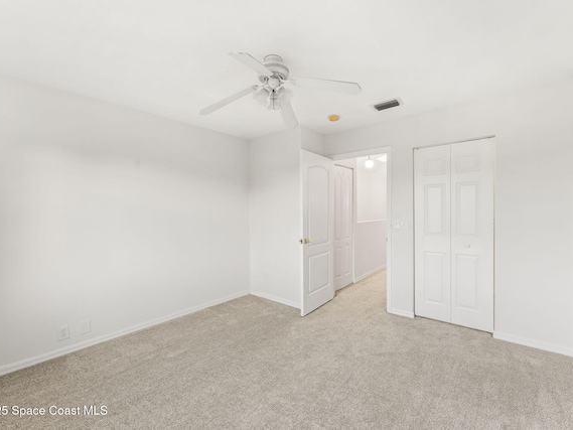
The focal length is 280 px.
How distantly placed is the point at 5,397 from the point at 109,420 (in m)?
0.92

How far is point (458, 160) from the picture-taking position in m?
2.95

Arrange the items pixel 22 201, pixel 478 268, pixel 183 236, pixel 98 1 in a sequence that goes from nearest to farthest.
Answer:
pixel 98 1 → pixel 22 201 → pixel 478 268 → pixel 183 236

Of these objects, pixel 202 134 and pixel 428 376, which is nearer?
pixel 428 376

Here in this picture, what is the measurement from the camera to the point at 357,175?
16.7ft

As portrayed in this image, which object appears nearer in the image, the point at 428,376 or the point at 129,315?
the point at 428,376

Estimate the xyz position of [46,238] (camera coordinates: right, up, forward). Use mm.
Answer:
(-2120, -205, 2509)

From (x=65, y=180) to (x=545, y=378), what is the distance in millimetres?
4336

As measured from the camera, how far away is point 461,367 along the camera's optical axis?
7.34 feet

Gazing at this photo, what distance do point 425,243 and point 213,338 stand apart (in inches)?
102

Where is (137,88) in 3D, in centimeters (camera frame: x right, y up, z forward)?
(-137, 117, 258)

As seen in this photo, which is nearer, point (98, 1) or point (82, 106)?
point (98, 1)

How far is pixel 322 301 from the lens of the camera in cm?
376

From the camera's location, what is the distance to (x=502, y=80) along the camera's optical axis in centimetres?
237

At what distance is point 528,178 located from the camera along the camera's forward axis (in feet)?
8.23

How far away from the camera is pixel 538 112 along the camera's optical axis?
8.12 feet

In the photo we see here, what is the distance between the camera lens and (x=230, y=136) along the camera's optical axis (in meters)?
4.08

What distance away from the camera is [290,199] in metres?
3.86

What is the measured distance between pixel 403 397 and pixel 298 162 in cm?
280

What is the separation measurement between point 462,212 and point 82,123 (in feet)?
13.0

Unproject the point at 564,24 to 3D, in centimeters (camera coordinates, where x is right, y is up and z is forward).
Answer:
(171, 117, 166)

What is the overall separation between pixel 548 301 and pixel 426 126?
2070 mm

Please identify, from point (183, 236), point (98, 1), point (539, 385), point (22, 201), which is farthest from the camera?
point (183, 236)
